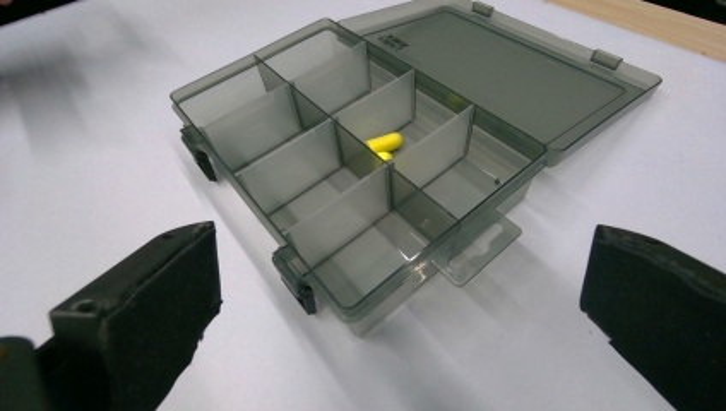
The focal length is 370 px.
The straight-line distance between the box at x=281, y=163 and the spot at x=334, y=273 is 68 mm.
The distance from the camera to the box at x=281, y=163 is 209 mm.
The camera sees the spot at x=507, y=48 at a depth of 299 mm.
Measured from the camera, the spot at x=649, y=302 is 70 mm away.
